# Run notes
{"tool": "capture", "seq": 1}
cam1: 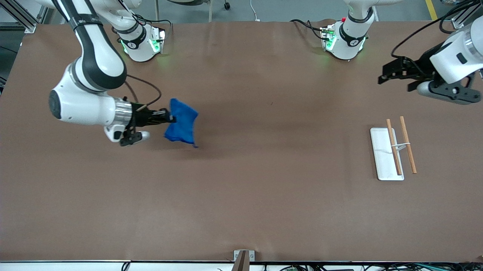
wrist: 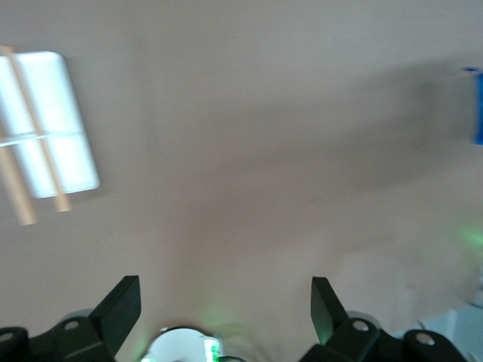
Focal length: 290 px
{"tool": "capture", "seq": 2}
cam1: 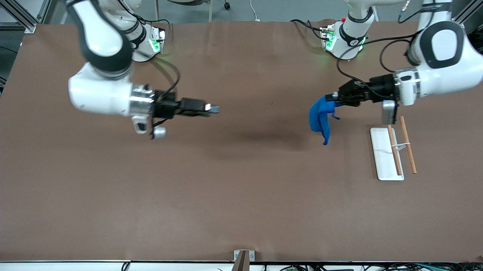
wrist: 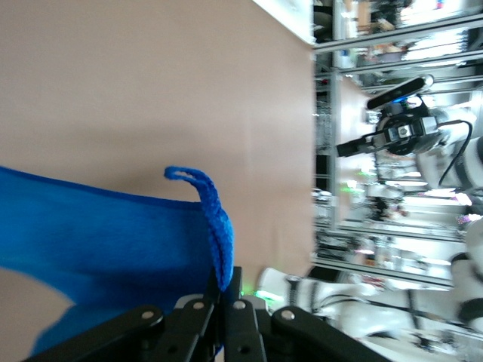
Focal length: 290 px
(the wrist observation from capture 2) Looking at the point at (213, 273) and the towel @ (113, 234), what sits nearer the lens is the point at (213, 273).
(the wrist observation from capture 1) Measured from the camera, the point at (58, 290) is 600 mm away.
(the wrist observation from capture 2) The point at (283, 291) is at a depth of 1022 mm.
